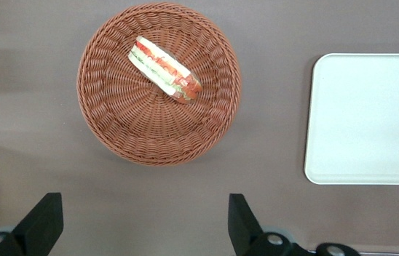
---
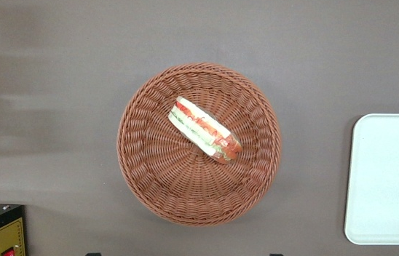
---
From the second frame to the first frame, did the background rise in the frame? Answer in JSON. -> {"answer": "yes"}
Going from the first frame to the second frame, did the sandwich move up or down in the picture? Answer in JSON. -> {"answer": "down"}
